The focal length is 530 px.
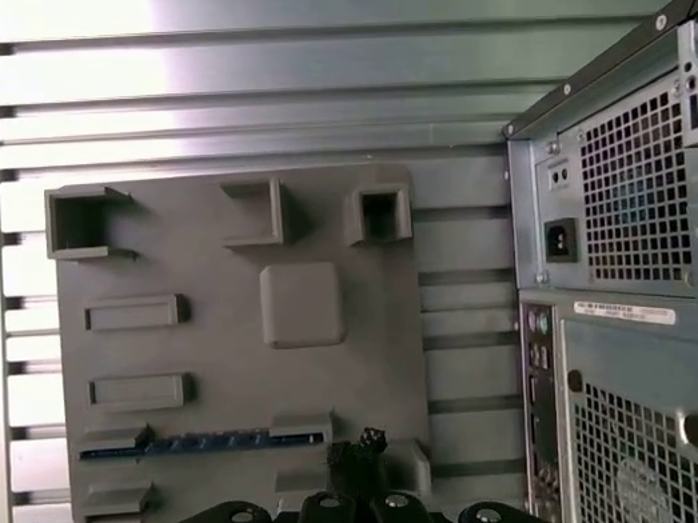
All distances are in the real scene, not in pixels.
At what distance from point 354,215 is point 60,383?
0.672ft

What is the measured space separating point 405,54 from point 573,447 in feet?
0.80

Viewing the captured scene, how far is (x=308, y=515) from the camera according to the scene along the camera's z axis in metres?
0.10

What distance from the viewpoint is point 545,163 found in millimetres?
311

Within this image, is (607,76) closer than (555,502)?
Yes

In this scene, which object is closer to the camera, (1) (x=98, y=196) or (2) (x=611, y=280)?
(2) (x=611, y=280)

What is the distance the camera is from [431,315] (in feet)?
1.09

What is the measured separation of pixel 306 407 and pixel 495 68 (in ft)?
0.79

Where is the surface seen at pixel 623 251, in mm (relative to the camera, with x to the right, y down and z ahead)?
(121, -4, 239)

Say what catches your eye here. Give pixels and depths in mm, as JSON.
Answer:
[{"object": "plate", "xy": [228, 372], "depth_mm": 312}, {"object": "case", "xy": [629, 332], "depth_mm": 216}]

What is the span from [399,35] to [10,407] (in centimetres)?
33.3

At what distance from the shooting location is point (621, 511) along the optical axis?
22.8 cm

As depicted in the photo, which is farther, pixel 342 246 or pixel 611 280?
pixel 342 246

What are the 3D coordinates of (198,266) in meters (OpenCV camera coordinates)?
(-0.090, 0.003, 0.312)

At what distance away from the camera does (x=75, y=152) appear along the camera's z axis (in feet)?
1.03

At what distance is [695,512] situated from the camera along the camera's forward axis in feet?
0.60

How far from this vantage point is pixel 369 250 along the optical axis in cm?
32.2

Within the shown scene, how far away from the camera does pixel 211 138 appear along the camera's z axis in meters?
0.32
